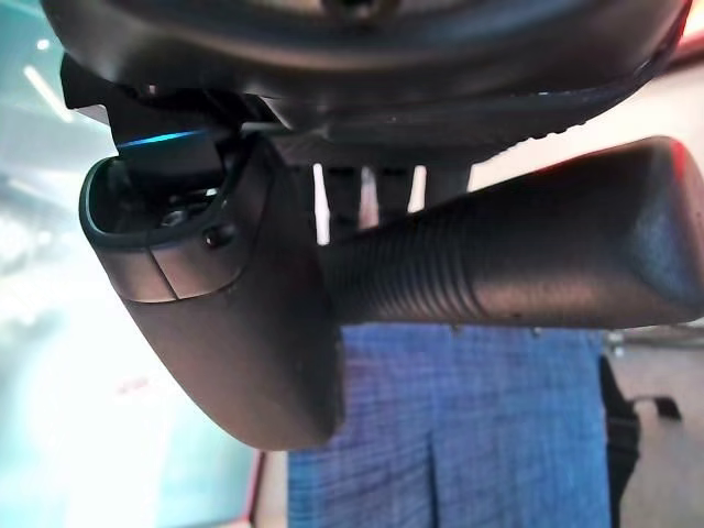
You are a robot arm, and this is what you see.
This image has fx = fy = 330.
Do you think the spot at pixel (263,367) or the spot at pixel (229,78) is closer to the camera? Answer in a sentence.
The closer one is the spot at pixel (229,78).
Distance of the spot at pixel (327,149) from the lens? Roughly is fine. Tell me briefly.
Roughly 8 centimeters from the viewpoint.
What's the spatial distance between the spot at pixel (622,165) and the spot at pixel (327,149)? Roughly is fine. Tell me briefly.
Close to 6 centimeters.
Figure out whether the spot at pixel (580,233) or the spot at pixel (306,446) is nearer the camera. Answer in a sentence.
The nearer one is the spot at pixel (580,233).
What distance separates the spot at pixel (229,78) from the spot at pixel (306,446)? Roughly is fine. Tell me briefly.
Looks like 9 centimeters.
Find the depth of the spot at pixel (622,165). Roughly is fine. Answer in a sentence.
That's 7 centimeters.
